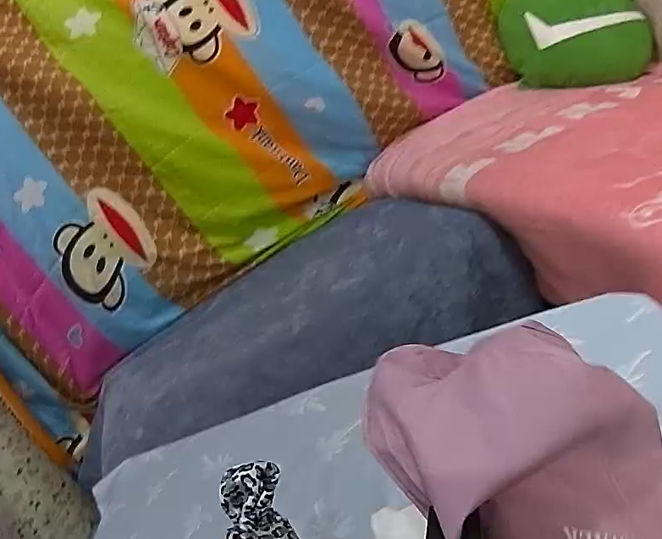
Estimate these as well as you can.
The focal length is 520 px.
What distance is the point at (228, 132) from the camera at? The camera is 965 millimeters from the point at (228, 132).
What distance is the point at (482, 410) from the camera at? The camera is 123 millimeters from the point at (482, 410).
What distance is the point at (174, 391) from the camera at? The camera is 730 millimeters from the point at (174, 391).
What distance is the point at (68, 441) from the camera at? The camera is 979 millimeters from the point at (68, 441).
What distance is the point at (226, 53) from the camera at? The camera is 919 millimeters from the point at (226, 53).
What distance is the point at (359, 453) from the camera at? The camera is 422 millimeters from the point at (359, 453).
